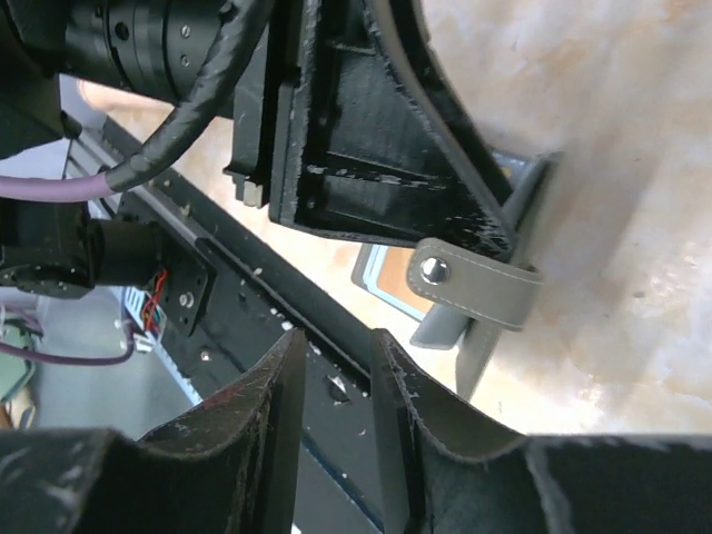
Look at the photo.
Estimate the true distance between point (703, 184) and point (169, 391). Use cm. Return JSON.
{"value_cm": 43.5}

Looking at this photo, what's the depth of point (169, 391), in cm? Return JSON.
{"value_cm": 45.1}

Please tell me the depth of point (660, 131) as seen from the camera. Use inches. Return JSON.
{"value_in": 8.0}

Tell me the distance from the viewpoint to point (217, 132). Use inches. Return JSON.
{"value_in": 16.7}

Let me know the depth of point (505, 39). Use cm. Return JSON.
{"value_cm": 25.2}

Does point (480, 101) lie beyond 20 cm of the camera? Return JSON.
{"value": true}

